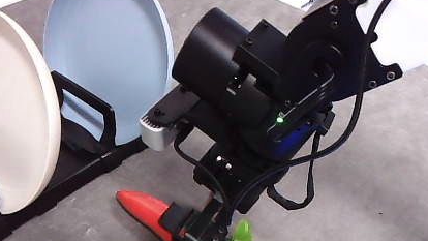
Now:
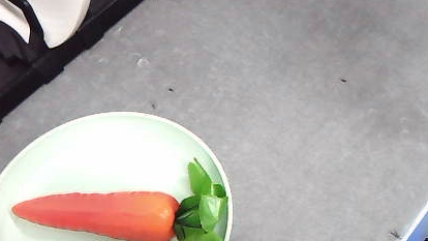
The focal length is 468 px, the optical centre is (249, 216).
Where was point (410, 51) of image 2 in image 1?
[331, 239]
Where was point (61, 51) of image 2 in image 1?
[13, 217]
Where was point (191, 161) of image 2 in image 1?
out of view
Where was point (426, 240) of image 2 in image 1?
out of view
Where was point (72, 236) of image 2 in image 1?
out of view
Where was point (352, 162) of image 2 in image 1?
out of view
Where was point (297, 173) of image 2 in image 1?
out of view
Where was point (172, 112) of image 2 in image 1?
out of view
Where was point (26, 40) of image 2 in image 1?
out of view
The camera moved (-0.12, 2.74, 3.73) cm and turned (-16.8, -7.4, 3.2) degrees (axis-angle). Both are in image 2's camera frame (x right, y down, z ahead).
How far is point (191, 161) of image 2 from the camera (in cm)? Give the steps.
Same point in image 1: out of view, so can't triangulate
Estimated depth ≈ 40.1 cm
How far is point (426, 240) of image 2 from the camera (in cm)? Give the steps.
Same point in image 1: out of view, so can't triangulate
Estimated depth ≈ 103.3 cm
